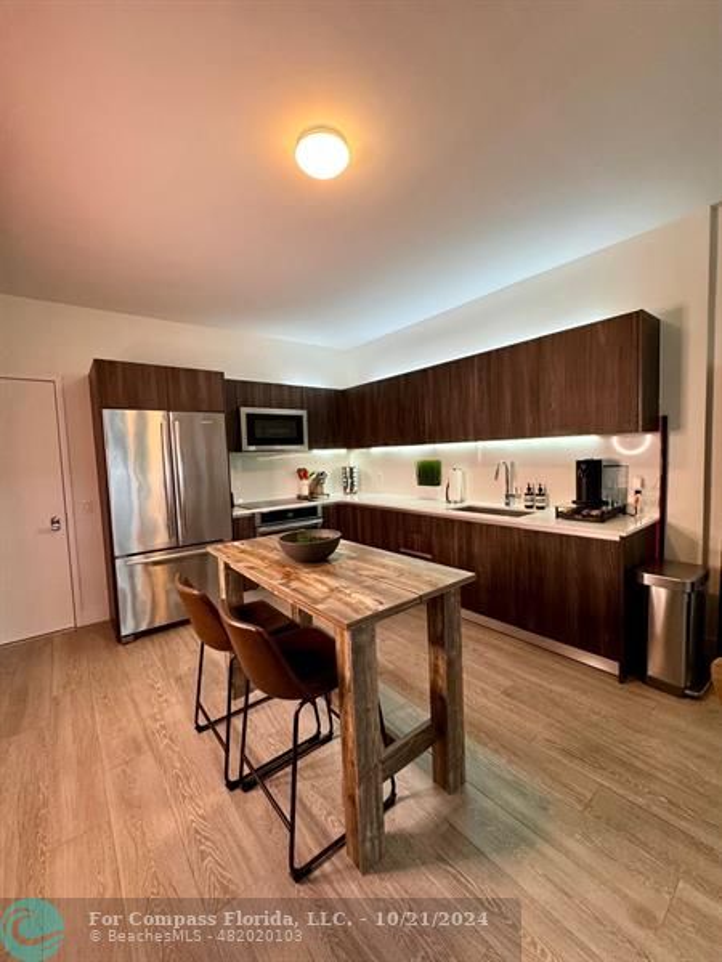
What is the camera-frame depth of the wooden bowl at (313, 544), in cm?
192.7
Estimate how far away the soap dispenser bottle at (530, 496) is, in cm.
335.5
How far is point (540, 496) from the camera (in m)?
3.289
